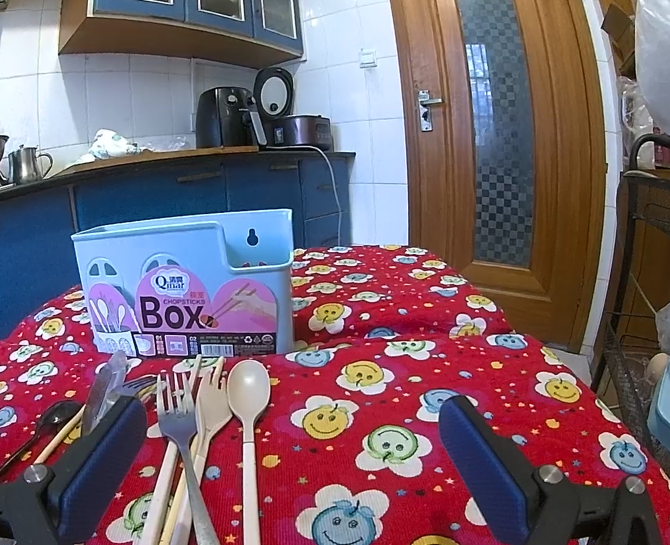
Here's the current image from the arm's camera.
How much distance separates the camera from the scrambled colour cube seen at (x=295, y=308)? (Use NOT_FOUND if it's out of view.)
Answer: NOT_FOUND
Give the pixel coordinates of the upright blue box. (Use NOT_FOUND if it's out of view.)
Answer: (x=187, y=290)
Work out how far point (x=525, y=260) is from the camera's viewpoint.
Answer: around 134.1 centimeters
